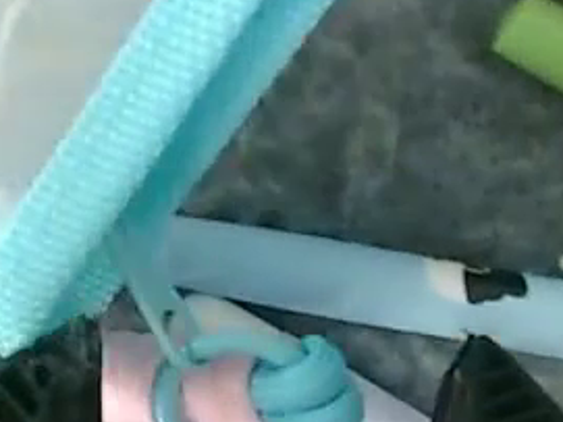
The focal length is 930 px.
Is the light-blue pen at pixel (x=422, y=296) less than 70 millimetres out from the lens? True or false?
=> False.
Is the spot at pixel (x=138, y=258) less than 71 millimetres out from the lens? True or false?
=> False.
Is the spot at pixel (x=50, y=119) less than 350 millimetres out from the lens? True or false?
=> True.
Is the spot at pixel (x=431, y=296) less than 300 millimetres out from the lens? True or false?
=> True.
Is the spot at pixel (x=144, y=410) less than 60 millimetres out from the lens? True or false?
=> False.
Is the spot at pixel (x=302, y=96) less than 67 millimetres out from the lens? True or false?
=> False.
